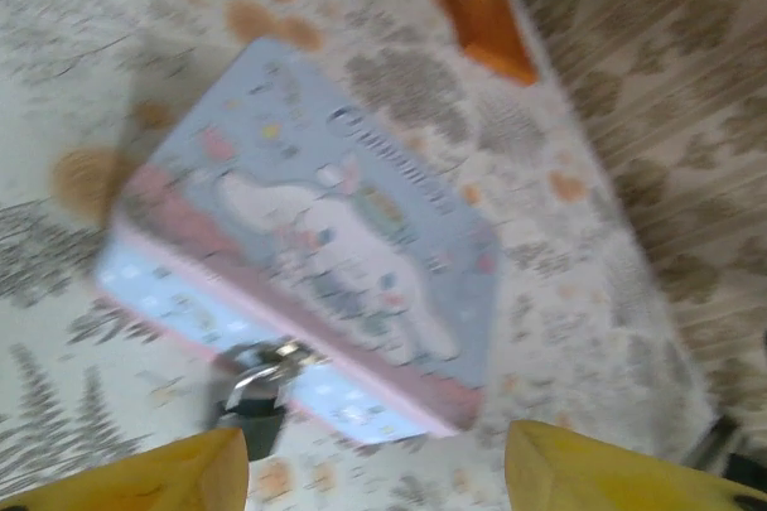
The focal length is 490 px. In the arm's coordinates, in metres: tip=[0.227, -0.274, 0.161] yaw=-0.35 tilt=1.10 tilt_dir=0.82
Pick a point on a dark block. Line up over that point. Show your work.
Dark block: pixel (260, 406)
Where the gripper would land: (153, 500)
Error right in the picture ≈ 0.029 m
Error up in the picture ≈ 0.036 m
Picture right, in the arm's axes = (cos(yaw), sin(yaw)) = (cos(-0.35), sin(-0.35)) = (0.939, -0.343)
Picture up, in the arm's axes = (-sin(yaw), cos(yaw)) = (0.343, 0.939)
Move = error right * picture right + error up * picture up = 0.029 * (0.939, -0.343) + 0.036 * (0.343, 0.939) = (0.040, 0.024) m
Target = tip + move = (0.227, -0.274) + (0.040, 0.024) = (0.267, -0.250) m
Distance to move = sqrt(0.040^2 + 0.024^2) = 0.047 m
Lined up before the move (within 0.02 m)? 0.047 >= 0.02, so no
